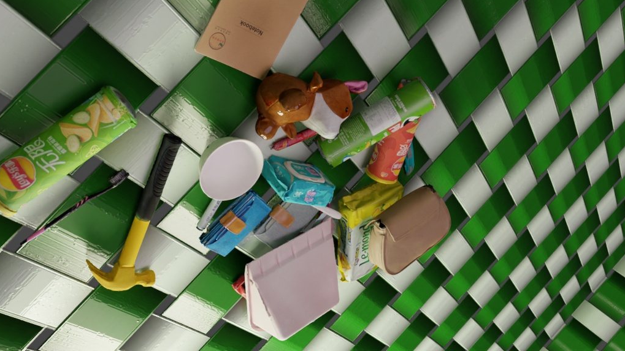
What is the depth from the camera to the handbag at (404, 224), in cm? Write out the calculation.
Edges: (369, 259), (444, 201)
True span across the line of sight ≈ 20.6 cm
Apparent span = √((444 − 369)² + (259 − 201)²) = 95 px
Focal length ≈ 560 px
Distance from the camera = focal length × true span ÷ apparent span = 560 × 20.6 ÷ 95 = 121.4 cm
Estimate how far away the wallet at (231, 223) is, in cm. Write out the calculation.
Edges: (208, 249), (261, 197)
True span across the line of sight ≈ 13.9 cm
Apparent span = √((261 − 208)² + (249 − 197)²) = 74 px
Distance from the camera = focal length × true span ÷ apparent span = 560 × 13.9 ÷ 74 = 105.2 cm
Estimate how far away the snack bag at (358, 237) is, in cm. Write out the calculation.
Edges: (377, 182), (342, 281)
True span across the line of sight ≈ 23.9 cm
Apparent span = √((377 − 342)² + (281 − 182)²) = 105 px
Distance from the camera = focal length × true span ÷ apparent span = 560 × 23.9 ÷ 105 = 127.5 cm
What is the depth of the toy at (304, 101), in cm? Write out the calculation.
Edges: (256, 91), (366, 89)
True span across the line of sight ≈ 19.2 cm
Apparent span = √((366 − 256)² + (91 − 89)²) = 110 px
Distance from the camera = focal length × true span ÷ apparent span = 560 × 19.2 ÷ 110 = 97.7 cm
